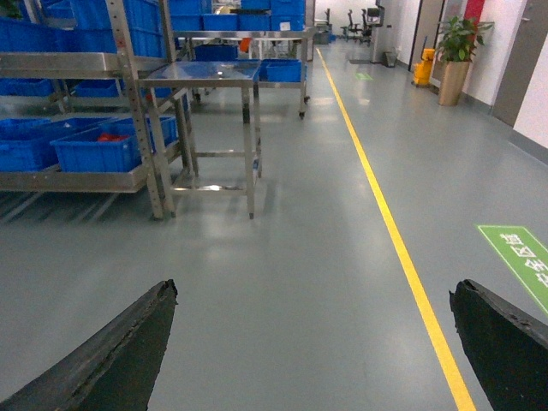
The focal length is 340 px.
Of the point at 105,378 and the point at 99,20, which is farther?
the point at 99,20

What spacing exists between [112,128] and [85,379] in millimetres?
2315

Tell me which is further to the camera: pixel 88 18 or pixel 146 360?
pixel 88 18

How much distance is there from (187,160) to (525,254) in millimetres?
2129

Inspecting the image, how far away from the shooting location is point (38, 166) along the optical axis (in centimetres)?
176.5

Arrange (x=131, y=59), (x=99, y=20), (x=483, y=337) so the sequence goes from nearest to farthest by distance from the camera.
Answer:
(x=483, y=337) < (x=131, y=59) < (x=99, y=20)

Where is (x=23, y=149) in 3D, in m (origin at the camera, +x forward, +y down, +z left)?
(1.714, -0.327, 1.282)

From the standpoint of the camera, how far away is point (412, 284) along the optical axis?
60.43 inches

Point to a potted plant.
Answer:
(453, 50)

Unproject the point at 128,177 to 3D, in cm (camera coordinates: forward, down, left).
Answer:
(170.7, -18.3, 75.4)

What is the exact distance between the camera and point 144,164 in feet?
5.928

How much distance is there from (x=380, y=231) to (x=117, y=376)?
6.325 feet

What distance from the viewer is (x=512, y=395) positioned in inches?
3.12

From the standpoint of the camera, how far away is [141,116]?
1.673m

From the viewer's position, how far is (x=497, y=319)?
8.3 centimetres

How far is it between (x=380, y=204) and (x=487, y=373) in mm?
2167

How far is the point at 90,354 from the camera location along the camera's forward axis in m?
0.068

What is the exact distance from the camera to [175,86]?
1.629 meters
